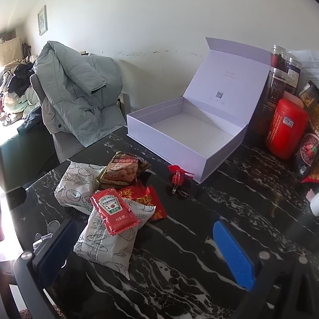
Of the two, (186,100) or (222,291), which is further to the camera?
(186,100)

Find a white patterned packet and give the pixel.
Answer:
[107,243]

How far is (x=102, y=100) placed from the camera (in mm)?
855

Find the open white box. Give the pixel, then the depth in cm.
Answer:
(188, 148), 28.0 cm

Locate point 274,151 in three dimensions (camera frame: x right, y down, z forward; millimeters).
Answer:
(329, -31, 379)

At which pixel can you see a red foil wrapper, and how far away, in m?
(149, 201), 0.223 m

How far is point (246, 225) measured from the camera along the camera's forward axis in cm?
23.0

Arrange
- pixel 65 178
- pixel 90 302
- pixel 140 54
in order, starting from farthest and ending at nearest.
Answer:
pixel 140 54 → pixel 65 178 → pixel 90 302

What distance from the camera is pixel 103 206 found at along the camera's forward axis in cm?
18.4

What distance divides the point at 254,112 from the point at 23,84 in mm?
2272

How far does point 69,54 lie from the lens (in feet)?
2.100

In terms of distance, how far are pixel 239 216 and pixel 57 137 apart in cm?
84.5

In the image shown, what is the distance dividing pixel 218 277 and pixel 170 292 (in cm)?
6.9

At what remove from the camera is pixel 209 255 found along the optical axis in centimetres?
19.3

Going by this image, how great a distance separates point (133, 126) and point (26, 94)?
1.916 meters

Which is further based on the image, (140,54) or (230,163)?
(140,54)

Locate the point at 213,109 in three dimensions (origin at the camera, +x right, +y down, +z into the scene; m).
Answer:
(0.160, -0.147, 0.442)

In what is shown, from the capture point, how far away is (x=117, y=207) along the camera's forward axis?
0.182 metres

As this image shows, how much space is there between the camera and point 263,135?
430 mm

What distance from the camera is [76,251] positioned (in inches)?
6.67

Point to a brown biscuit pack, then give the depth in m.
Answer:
(124, 168), 0.251 m
